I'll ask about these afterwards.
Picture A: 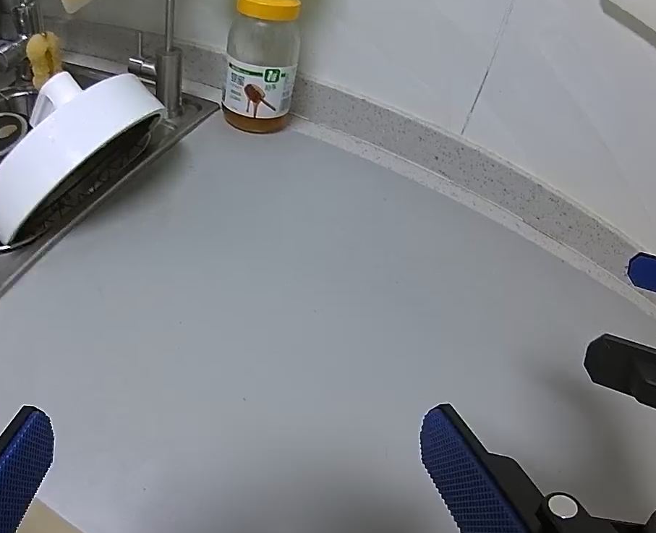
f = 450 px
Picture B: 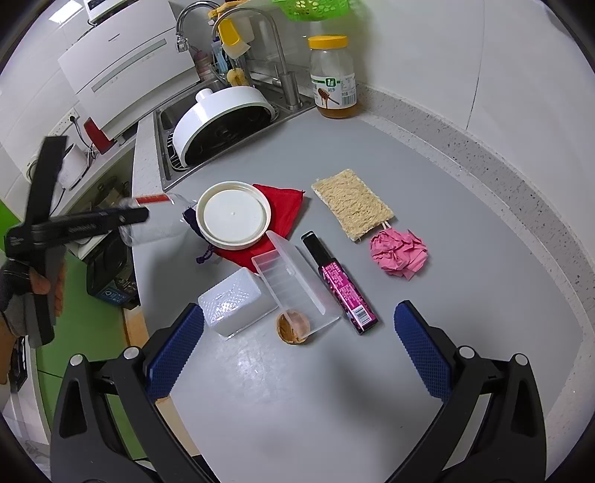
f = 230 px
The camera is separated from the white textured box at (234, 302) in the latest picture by 0.217m.
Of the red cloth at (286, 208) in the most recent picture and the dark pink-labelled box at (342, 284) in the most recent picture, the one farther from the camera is the red cloth.
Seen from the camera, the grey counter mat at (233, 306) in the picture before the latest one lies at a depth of 0.364m.
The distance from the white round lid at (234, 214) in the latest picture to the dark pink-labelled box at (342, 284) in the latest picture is 0.167m.
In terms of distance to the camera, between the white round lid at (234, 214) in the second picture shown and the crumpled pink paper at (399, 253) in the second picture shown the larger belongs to the white round lid.
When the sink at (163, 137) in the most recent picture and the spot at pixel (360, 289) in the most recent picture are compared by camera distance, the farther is the sink at (163, 137) in the most recent picture.
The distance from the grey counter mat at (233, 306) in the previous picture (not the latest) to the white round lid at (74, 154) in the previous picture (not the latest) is 0.186m.
